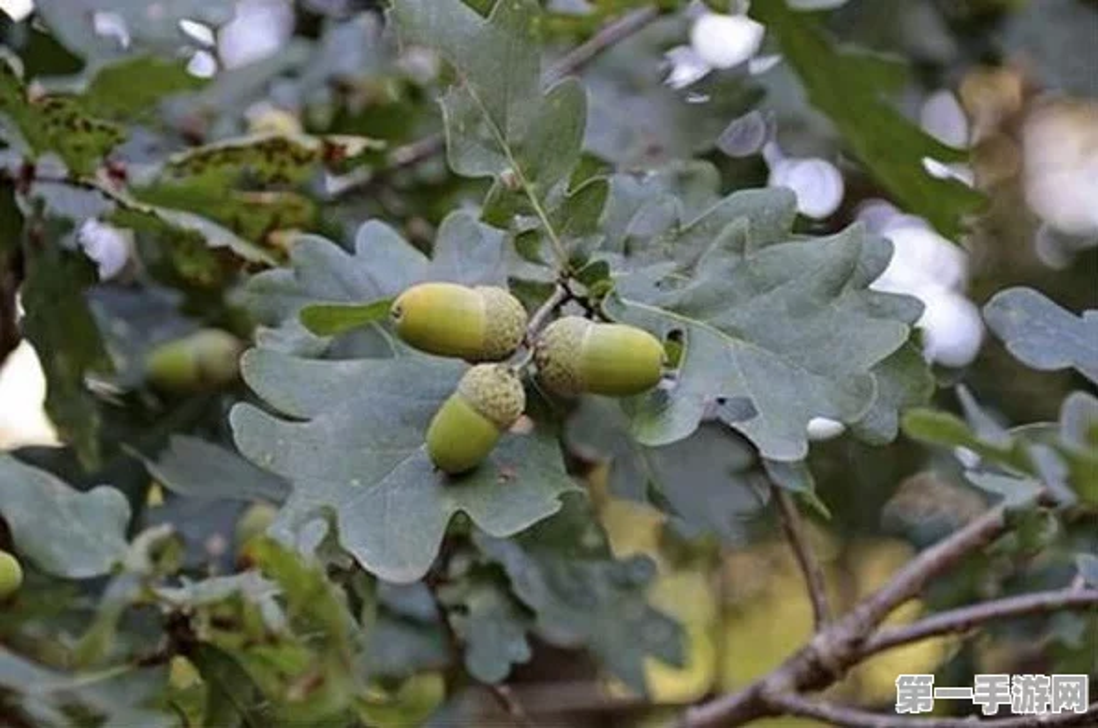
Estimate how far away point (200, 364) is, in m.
0.795
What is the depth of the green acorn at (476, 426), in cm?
53.2
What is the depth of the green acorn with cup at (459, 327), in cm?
53.3
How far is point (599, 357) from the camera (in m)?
0.528
